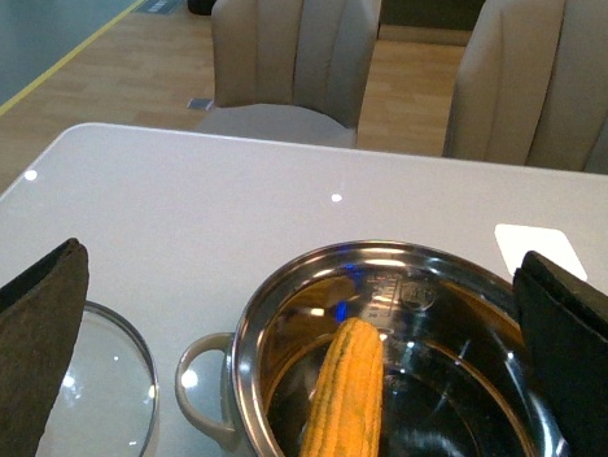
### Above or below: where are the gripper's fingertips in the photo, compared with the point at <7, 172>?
In the photo, the gripper's fingertips are below the point at <7, 172>.

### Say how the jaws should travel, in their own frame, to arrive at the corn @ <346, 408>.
Move 4.6 centimetres to the right, 20.7 centimetres down and 10.7 centimetres forward.

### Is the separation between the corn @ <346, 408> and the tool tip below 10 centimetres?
no

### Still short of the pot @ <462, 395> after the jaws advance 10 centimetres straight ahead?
yes

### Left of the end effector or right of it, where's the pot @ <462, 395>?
Easy: right.

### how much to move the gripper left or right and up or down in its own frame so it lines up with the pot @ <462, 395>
To line the gripper up with the pot @ <462, 395> in its own frame, it should move 15.4 centimetres to the right and 29.3 centimetres down.

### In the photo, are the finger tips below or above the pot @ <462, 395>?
In the photo, the finger tips are above the pot @ <462, 395>.

